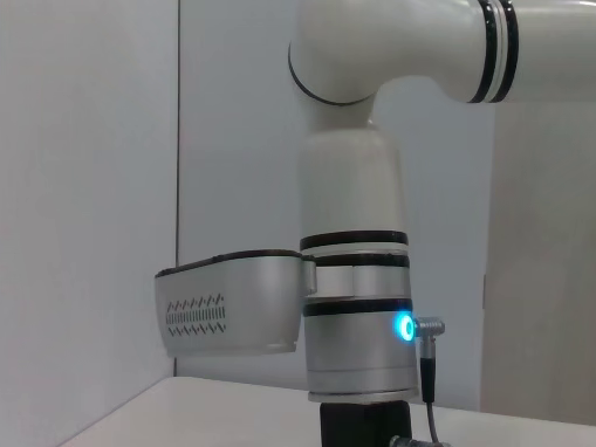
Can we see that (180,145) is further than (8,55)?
Yes

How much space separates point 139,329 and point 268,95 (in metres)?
0.31

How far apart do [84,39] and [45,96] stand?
0.280 feet

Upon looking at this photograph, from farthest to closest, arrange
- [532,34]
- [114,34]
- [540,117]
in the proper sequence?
[540,117] → [114,34] → [532,34]

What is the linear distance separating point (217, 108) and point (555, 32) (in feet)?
1.68

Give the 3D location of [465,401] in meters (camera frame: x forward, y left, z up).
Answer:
(0.834, -0.194, -0.207)

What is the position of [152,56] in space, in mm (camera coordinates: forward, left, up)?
(797, 162, 186)

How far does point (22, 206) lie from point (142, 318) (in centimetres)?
23.8

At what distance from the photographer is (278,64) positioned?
84.4cm

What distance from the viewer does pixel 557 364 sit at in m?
1.93

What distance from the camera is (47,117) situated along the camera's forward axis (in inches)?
24.38

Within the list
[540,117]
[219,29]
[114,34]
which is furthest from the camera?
[540,117]

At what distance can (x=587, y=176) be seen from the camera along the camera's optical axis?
1.85m

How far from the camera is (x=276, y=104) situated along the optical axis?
0.85 metres

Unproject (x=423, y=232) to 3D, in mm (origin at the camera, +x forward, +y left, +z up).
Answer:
(832, -146, -10)

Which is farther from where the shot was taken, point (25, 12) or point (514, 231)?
point (514, 231)

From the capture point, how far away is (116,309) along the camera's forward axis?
0.74 metres

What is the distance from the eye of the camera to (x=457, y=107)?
0.82 metres

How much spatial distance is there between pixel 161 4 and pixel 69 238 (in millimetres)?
310

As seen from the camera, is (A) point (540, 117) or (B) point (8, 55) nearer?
(B) point (8, 55)

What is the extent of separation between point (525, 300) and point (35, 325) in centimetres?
154.8

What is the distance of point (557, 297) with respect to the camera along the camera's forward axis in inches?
74.95

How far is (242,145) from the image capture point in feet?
2.80
